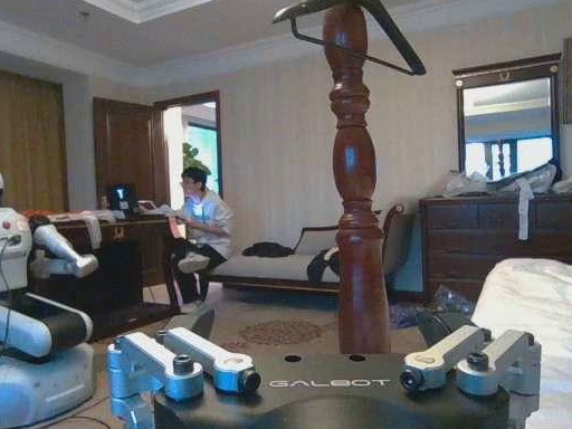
**If you stretched a string from the surface at (390, 215) straight to the surface at (413, 159), how long would it be in centimeters? Roughly is fine. Spell it out.**
eighty-seven centimetres

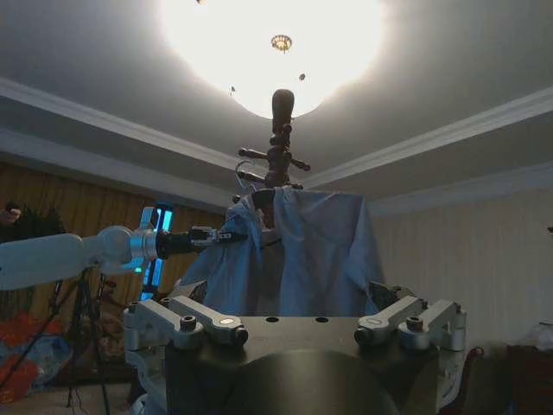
**If you stretched a string from the coat stand at (282, 142) straight to the surface at (539, 354), how long would it be in centimeters? Roughly is fine. Spell it out.**
two hundred sixty-seven centimetres

